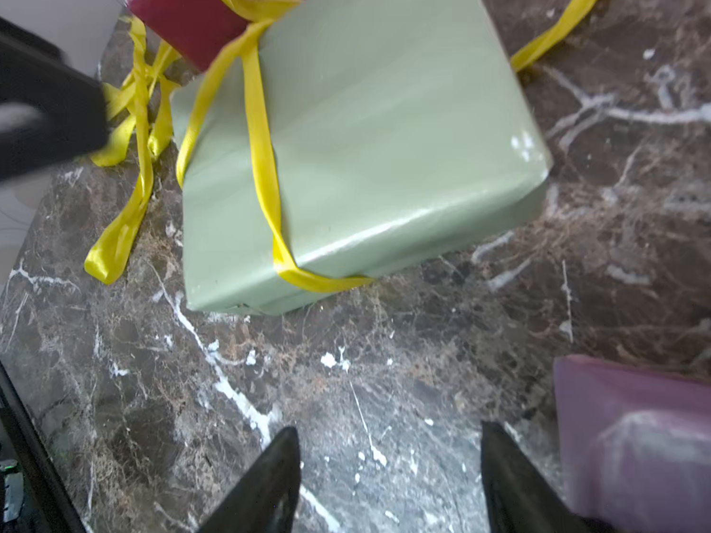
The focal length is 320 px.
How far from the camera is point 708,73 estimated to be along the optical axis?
0.123m

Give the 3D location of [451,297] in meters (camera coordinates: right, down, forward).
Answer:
(0.051, 0.015, 0.165)

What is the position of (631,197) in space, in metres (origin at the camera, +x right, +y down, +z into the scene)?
(0.124, -0.029, 0.131)

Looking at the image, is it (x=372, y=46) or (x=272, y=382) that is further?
(x=272, y=382)

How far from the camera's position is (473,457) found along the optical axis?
14.7 cm

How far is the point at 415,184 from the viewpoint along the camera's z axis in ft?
0.383

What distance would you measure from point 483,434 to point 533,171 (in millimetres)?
77

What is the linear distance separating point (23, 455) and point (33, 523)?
6.9 centimetres

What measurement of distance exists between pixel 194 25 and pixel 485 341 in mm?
311

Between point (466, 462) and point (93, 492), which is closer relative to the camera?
point (466, 462)

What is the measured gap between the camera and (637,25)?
0.140 m

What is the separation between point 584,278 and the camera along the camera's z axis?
13.5 centimetres

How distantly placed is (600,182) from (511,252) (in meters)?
0.050

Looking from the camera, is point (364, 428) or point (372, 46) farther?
point (364, 428)

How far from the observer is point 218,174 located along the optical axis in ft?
0.561

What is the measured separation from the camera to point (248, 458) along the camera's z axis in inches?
8.49

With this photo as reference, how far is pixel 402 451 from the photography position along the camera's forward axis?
165mm
